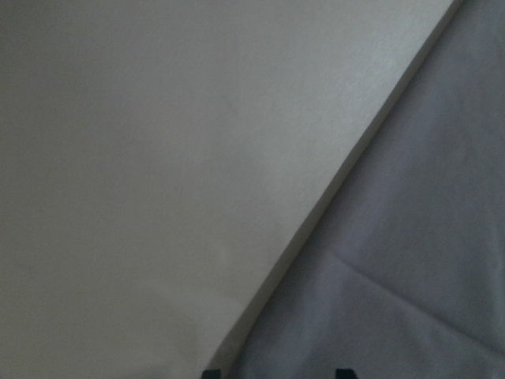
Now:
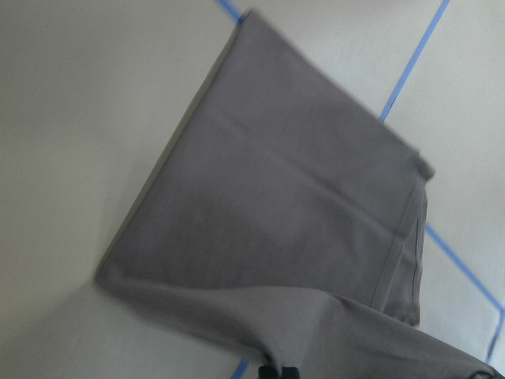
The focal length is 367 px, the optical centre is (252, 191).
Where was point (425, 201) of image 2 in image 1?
out of view
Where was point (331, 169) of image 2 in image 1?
out of view
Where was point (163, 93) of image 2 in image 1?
out of view
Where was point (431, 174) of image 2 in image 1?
out of view
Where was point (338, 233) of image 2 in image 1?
out of view
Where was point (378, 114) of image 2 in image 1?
out of view
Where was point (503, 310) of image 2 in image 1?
out of view
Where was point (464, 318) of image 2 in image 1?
out of view
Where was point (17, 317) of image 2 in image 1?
[211, 316]
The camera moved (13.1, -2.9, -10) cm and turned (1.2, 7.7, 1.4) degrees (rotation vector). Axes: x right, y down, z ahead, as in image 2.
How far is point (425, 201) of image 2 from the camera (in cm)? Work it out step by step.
Match in image 1: out of view, so can't triangulate
Depth ≈ 48.5 cm
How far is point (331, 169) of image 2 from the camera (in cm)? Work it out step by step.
Match in image 1: out of view, so can't triangulate
Depth ≈ 40.8 cm
